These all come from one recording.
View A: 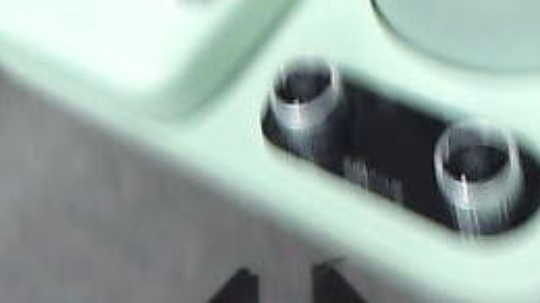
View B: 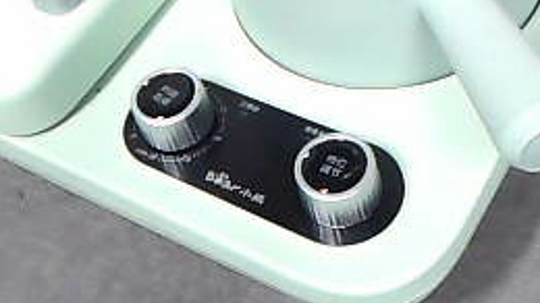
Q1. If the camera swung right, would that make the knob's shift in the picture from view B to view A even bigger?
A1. no

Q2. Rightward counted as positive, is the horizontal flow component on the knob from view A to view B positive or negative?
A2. negative

